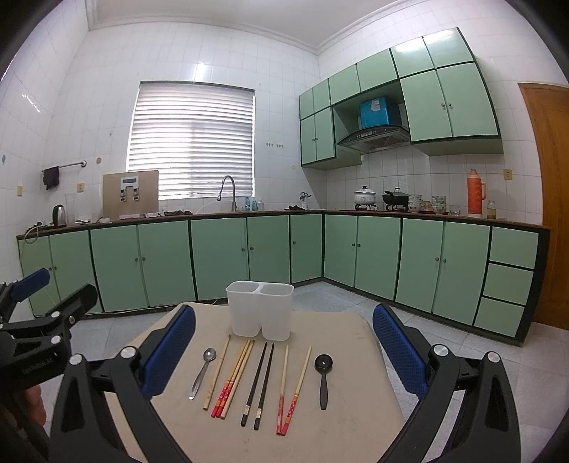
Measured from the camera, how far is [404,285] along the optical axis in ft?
4.99

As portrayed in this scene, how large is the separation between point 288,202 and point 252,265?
43.32 inches

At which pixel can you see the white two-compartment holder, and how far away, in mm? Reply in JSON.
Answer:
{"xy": [260, 309], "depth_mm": 469}

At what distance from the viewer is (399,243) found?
154.9 cm

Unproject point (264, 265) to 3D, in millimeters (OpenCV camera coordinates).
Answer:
(-184, 210, 1983)

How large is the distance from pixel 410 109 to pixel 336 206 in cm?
169.5

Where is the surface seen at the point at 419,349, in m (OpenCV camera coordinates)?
(0.058, 0.046, 0.073)

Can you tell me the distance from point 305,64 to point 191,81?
184.3 centimetres

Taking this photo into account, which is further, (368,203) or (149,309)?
(368,203)

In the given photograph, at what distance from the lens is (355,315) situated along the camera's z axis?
0.58 meters

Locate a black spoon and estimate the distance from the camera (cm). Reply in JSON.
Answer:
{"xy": [323, 370], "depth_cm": 35.4}

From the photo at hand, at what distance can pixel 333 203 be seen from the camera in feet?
9.54

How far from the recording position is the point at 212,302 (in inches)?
70.17

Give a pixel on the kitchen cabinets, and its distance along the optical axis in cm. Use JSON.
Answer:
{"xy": [221, 256], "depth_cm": 176.5}

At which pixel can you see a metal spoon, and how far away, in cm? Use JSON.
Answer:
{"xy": [203, 370], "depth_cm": 34.9}

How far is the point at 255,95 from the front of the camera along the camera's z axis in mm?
2285

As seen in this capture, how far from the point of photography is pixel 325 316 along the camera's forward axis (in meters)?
0.58

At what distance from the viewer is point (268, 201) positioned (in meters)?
2.55

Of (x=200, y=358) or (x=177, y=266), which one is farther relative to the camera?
(x=177, y=266)

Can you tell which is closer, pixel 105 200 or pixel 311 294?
pixel 105 200

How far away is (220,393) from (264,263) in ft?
5.54
